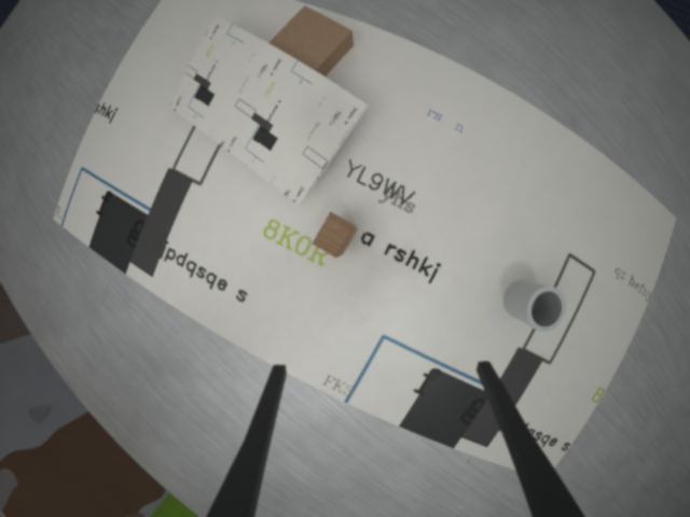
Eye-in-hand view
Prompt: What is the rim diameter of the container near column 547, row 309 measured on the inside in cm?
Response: about 2.5 cm

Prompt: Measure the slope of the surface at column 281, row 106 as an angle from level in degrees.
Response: about 20 deg

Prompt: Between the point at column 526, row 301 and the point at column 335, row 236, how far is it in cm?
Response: about 13.8 cm

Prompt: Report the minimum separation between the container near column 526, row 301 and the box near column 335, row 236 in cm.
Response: about 12.8 cm

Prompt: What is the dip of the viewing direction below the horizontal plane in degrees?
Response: about 85 deg

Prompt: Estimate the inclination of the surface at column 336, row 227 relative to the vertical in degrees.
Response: about 90 deg

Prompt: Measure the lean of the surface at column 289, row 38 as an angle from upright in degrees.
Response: about 90 deg

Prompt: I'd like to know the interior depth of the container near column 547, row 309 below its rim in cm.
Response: about 4.0 cm

